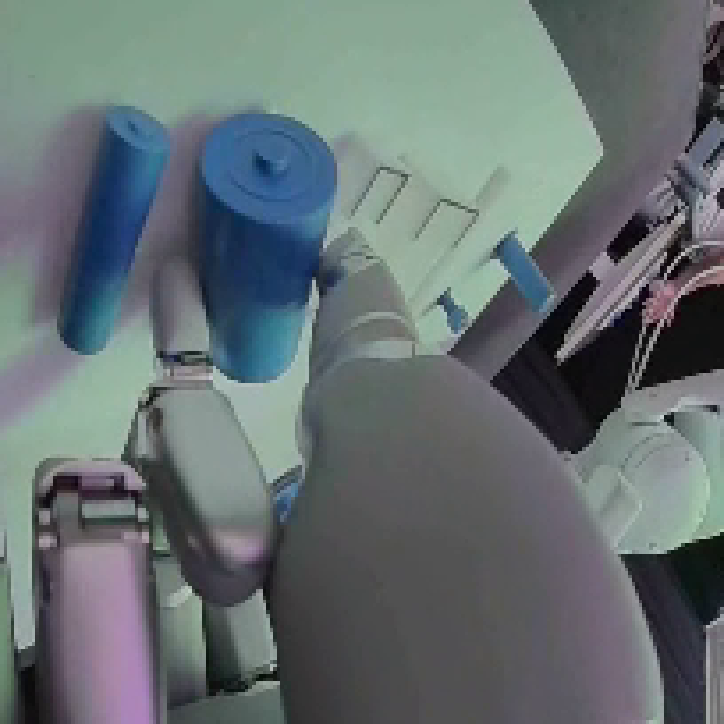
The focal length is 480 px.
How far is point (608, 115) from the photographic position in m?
0.30

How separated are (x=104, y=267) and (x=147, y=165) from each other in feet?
0.07

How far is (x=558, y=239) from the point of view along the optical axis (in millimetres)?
438

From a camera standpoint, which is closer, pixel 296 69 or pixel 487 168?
pixel 296 69

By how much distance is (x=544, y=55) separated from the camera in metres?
0.19

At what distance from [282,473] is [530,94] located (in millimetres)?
255

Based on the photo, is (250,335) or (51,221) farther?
(250,335)

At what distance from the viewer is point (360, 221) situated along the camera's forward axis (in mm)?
159

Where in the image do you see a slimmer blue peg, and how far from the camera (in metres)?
(108,225), 0.089 metres

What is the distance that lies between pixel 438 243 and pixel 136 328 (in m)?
0.12

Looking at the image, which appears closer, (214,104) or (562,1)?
(214,104)

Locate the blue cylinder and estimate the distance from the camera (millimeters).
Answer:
[264,246], 104 millimeters

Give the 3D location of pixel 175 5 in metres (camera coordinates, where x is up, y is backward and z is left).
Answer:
(0.059, -0.082, 0.035)

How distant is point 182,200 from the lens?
4.56 inches

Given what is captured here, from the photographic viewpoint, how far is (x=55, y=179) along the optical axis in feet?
0.28

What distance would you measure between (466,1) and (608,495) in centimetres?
32.3

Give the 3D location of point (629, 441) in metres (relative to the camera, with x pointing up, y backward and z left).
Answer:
(-0.051, -0.386, -0.235)

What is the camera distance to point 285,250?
10.7 centimetres

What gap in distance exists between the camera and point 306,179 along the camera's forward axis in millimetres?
107
